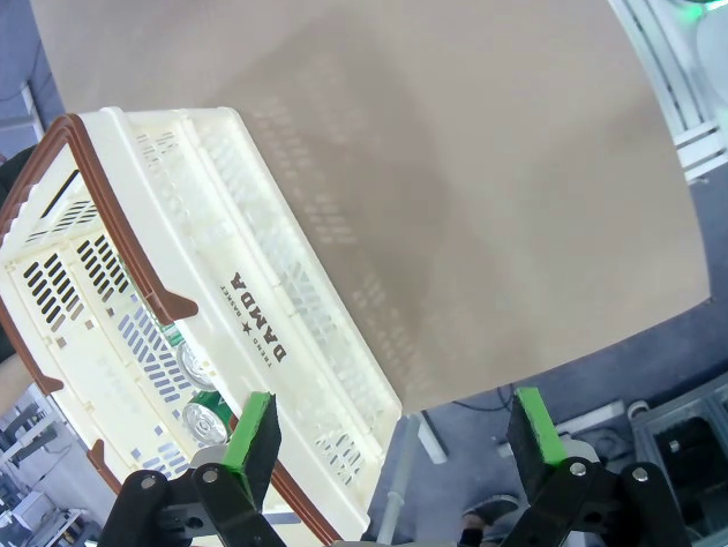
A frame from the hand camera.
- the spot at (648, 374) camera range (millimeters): 1219
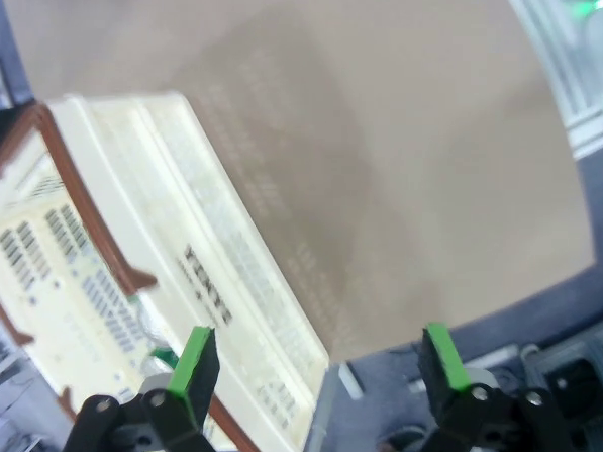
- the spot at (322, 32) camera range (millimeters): 330
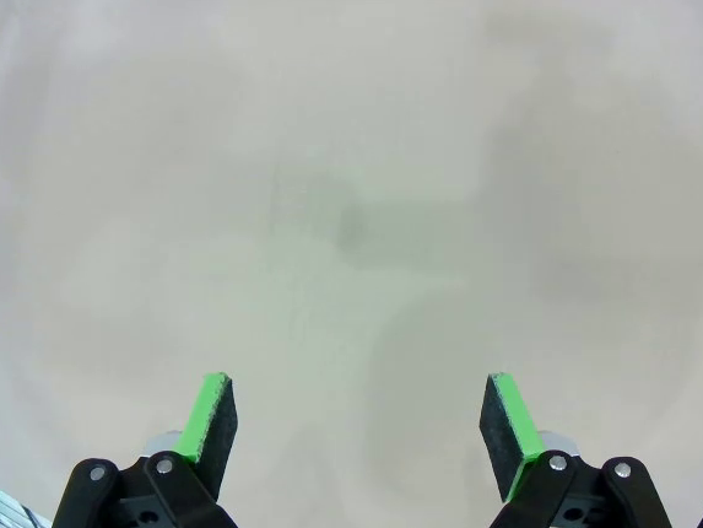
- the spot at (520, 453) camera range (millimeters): 94
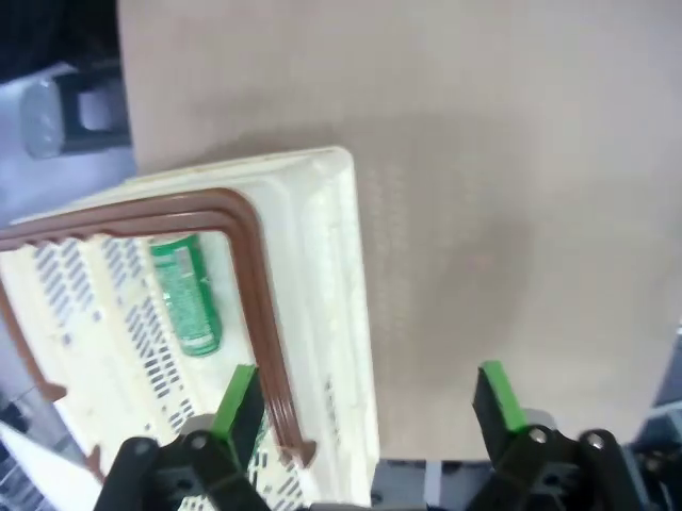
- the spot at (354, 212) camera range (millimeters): 327
